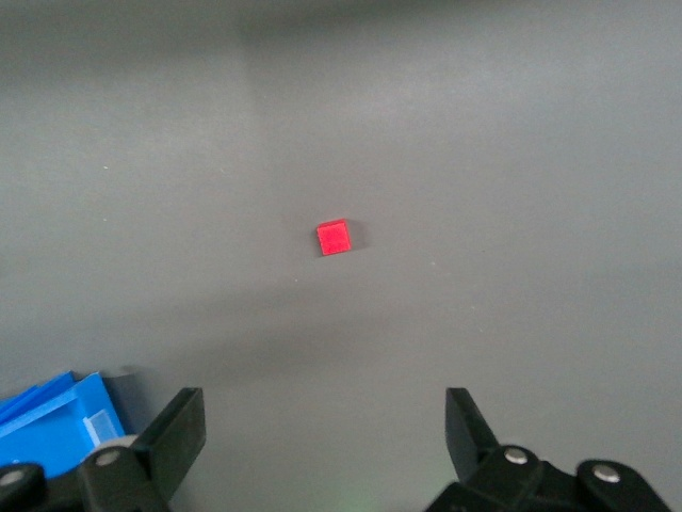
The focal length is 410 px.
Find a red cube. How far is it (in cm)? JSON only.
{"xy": [333, 234], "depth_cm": 54.4}
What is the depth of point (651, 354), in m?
0.60
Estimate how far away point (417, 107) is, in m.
0.52
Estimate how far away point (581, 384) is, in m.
0.61
